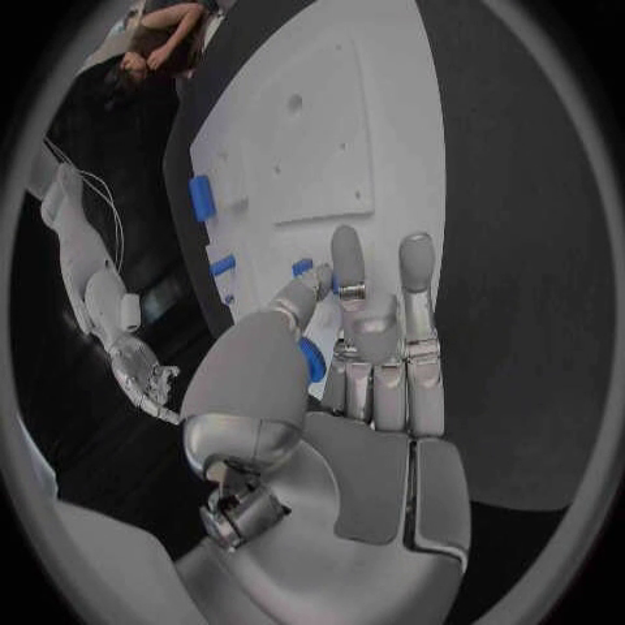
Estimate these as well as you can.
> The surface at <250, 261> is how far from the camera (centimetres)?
~22.9 centimetres
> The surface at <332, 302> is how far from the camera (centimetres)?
~16.9 centimetres
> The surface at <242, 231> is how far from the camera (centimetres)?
~21.7 centimetres
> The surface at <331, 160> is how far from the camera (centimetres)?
~10.7 centimetres
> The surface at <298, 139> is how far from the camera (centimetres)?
~11.3 centimetres
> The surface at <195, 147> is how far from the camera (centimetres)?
~20.8 centimetres
